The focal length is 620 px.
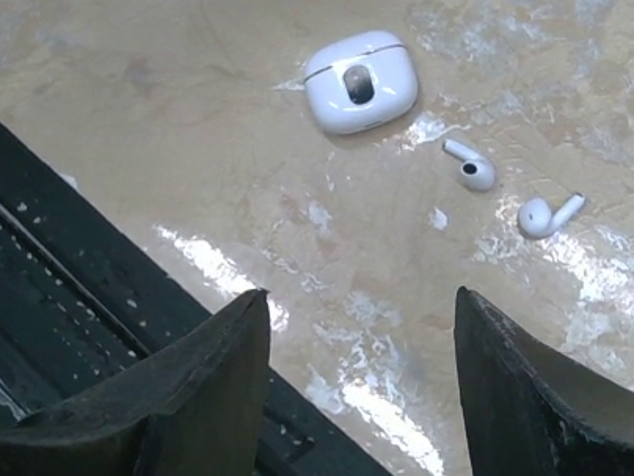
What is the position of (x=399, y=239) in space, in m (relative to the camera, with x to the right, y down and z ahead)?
(0.040, 0.001, 0.299)

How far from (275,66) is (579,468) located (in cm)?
29.3

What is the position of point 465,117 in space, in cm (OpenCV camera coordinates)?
(7.3, -5.9, 29.8)

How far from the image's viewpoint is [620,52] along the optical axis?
0.928ft

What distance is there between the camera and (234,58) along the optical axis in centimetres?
33.3

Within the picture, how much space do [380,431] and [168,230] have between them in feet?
0.49

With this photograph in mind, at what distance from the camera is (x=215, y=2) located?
1.118 feet

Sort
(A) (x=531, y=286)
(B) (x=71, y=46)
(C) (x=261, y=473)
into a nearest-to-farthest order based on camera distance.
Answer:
(A) (x=531, y=286) < (C) (x=261, y=473) < (B) (x=71, y=46)

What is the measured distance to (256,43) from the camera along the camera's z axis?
1.087ft

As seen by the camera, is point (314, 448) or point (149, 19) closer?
point (314, 448)

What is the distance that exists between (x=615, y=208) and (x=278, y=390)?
18.3 cm

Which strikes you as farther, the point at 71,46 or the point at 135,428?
the point at 71,46

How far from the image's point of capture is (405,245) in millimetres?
298

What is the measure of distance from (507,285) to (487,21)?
132mm

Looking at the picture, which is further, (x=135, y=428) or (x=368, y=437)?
(x=368, y=437)

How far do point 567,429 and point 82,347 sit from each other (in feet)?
1.00

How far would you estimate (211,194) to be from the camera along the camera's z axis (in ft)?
1.07

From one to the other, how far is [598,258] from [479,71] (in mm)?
107

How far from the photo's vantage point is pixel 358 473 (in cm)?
29.2

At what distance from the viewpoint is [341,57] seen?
293mm

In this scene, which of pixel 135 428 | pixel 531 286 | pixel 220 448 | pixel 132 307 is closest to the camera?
pixel 135 428

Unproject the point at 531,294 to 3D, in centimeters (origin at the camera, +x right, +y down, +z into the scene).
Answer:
(9.9, 2.6, 28.0)

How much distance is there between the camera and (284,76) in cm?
32.5
